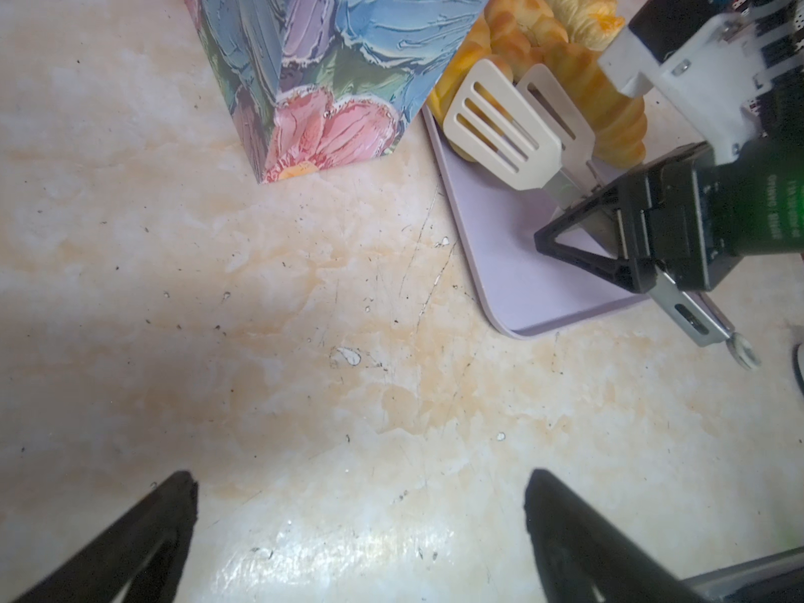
In the gripper's own frame, the paper bag at (340, 79)'s up/down displacement from the approach line is 103 mm up.
The side offset from the fingertips to the paper bag at (340, 79) works out to 7 mm to the left.
Projected onto the approach axis, the distance from the fingertips to the paper bag at (340, 79) comes to 133 mm.
